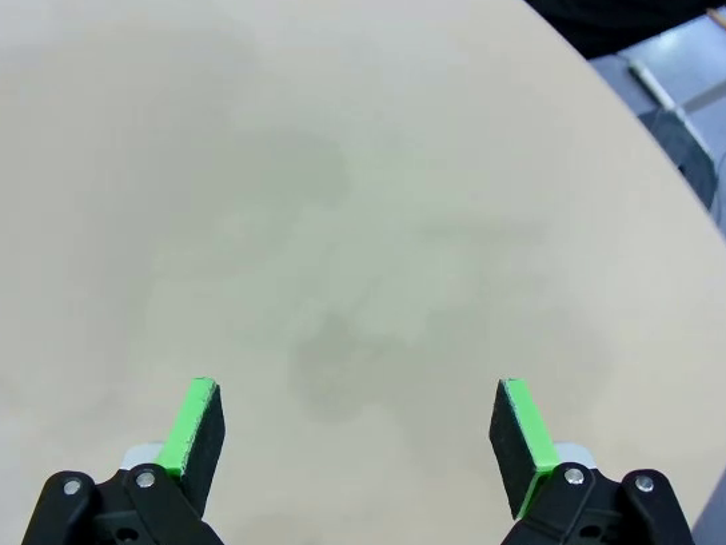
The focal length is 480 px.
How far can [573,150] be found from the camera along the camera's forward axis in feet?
1.097

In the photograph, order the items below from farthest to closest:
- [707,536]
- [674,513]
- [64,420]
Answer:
[707,536], [64,420], [674,513]

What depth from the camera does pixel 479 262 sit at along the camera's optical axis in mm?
305

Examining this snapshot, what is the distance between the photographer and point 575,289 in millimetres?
320

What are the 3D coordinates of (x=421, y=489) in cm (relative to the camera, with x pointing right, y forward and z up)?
(3.7, 28.0, -13.5)

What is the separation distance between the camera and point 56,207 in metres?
0.250

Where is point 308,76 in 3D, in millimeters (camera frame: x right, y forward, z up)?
(-34, 293, 126)

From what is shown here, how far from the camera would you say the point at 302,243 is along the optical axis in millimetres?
281

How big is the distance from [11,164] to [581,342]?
402mm

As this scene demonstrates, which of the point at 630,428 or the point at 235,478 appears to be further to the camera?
the point at 630,428

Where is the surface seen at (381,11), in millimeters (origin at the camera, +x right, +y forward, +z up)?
(14, 312, 186)

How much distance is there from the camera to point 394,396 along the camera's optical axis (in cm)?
28.3

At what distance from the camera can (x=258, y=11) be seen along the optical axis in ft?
0.954

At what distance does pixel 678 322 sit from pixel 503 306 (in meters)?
0.177

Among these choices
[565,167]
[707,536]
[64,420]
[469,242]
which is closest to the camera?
[64,420]

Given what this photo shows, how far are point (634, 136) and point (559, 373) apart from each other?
0.210 meters

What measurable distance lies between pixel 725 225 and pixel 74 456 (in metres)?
2.117

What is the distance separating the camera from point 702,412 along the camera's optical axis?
1.121ft

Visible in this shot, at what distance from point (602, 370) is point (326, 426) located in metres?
0.202

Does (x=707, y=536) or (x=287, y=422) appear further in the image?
(x=707, y=536)

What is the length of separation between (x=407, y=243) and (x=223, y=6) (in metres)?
0.204

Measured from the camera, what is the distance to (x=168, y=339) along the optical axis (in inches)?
10.16

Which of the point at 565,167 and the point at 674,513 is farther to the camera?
the point at 565,167
